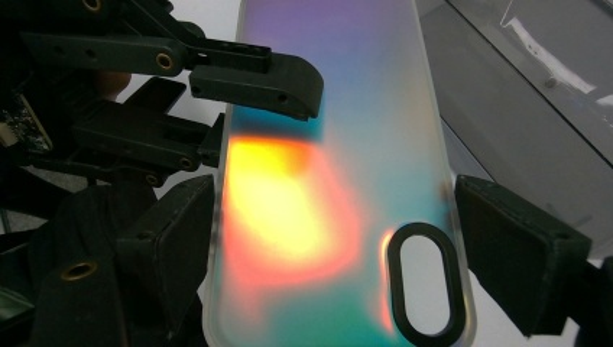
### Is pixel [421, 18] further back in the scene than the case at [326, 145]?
yes

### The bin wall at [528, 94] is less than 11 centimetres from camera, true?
no

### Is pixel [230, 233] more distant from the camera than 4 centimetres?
yes

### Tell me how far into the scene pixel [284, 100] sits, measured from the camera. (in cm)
10.0 centimetres

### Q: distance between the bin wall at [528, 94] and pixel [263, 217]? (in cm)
25.9 centimetres

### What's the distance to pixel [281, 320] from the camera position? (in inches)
3.1 inches

